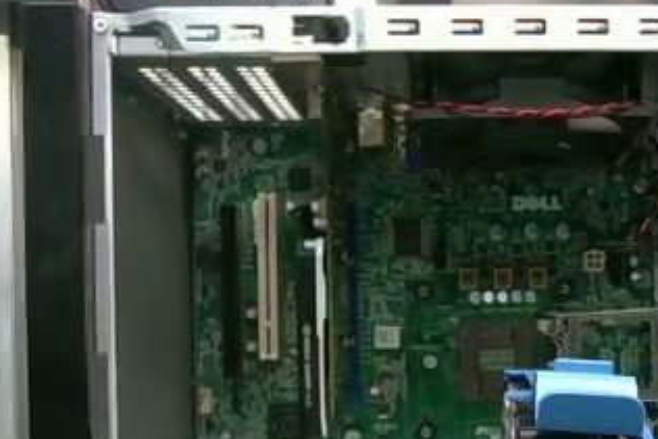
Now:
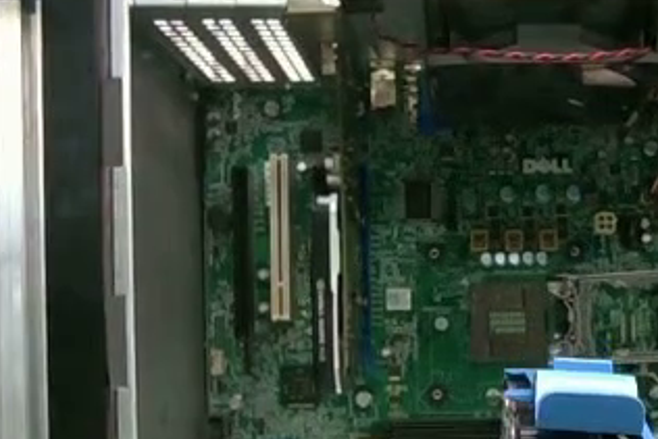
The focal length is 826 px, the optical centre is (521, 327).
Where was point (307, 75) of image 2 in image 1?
[295, 116]
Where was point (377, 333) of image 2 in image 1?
[366, 371]
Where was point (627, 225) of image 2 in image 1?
[616, 262]
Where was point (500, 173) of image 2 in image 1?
[489, 210]
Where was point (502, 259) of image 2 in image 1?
[491, 297]
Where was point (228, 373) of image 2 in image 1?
[216, 411]
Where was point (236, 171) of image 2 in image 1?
[224, 209]
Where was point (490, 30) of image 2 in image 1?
[473, 83]
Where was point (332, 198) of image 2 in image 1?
[318, 242]
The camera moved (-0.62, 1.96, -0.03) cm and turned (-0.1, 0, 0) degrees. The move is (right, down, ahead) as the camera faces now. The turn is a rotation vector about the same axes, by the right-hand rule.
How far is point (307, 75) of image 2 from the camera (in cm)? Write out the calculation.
Same point in image 1: (295, 116)
Lens distortion: small
Without the rotation = (295, 116) rotated by (0.1, 0, 0) degrees = (295, 114)
Parallax in y = 114 - 75 = 39 px
Pixels from centre = 114 - 327 = -213 px
Depth = (focal length * move down - pixels from centre * move ahead) / parallax = (826 * 1.96 - (-213) * (-0.03)) / 39 = (1618.96 - 6.39) / 39 = 1612.57 / 39 = 41.3 cm
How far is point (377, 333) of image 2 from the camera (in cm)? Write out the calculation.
Same point in image 1: (366, 371)
Lens distortion: small
Without the rotation = (366, 371) rotated by (0.1, 0, 0) degrees = (366, 370)
Parallax in y = 370 - 333 = 37 px
Pixels from centre = 370 - 327 = 43 px
Depth = (focal length * move down - pixels from centre * move ahead) / parallax = (826 * 1.96 - 43 * (-0.03)) / 37 = (1618.96 - (-1.29)) / 37 = 1620.25 / 37 = 43.8 cm
